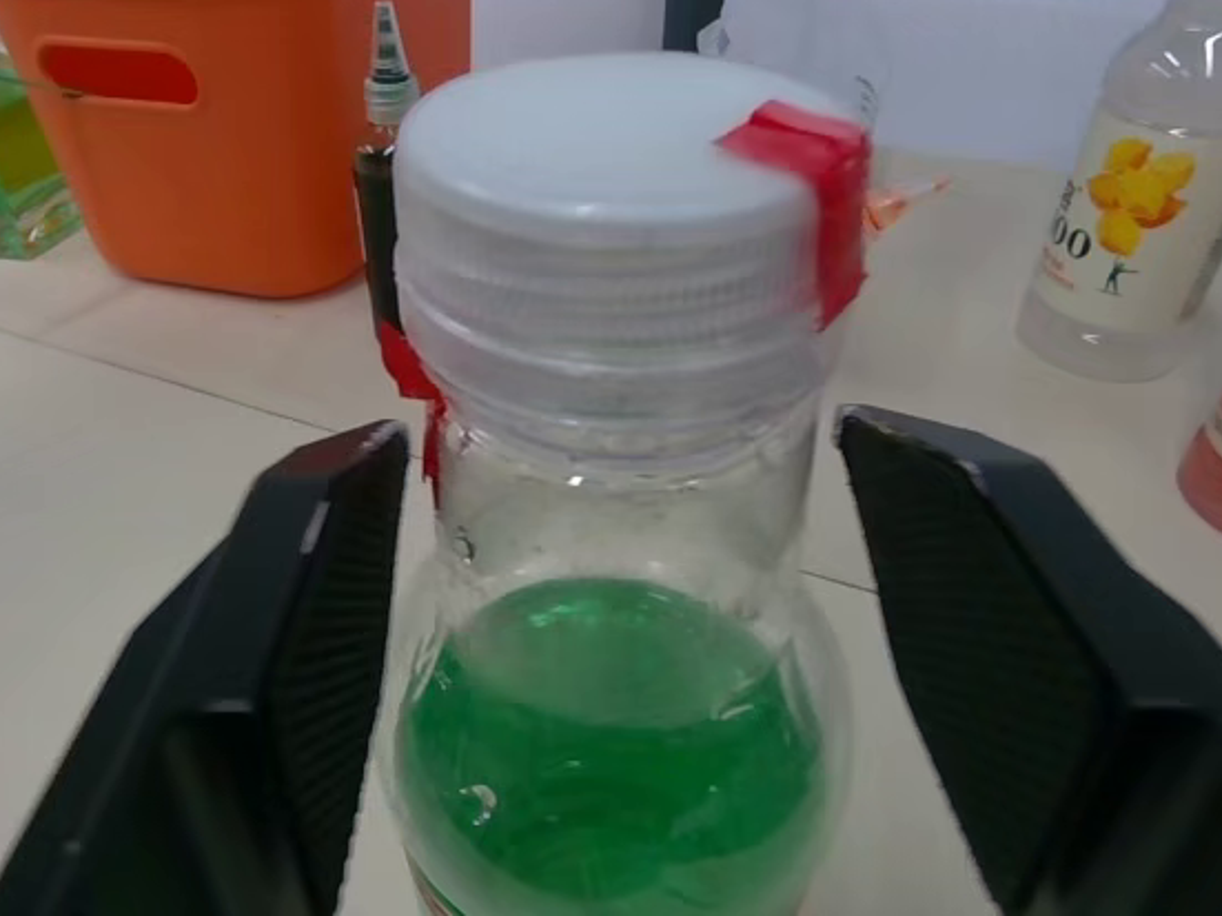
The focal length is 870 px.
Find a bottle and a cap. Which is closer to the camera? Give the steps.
Bottle: pixel (1149, 207), depth ≈ 31.3 cm
Cap: pixel (608, 271), depth ≈ 6.0 cm
Depths: 6.0 < 31.3
Closer: cap
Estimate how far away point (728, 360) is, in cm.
6.2
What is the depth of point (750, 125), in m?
0.069
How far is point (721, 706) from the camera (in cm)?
9.7
